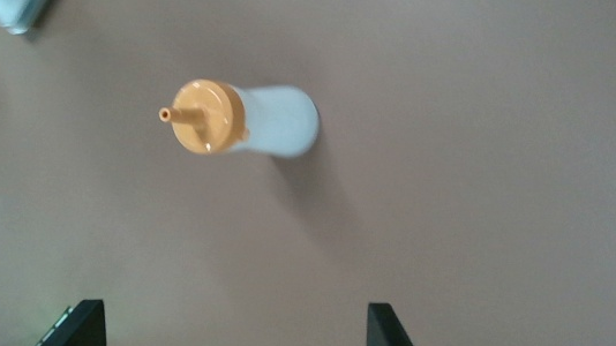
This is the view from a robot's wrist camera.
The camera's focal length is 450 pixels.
How far are the gripper fingertips from the bottle at [243, 118]?
Answer:
7.1 inches
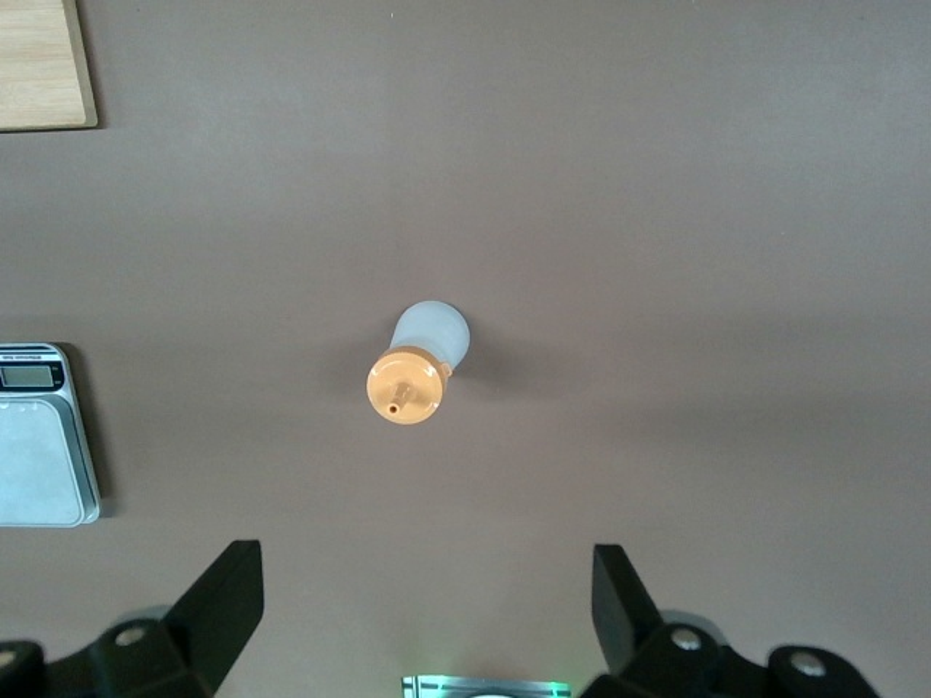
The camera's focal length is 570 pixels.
How far are the gripper fingertips from the bottle at [418, 365]?
Answer:
8.9 inches
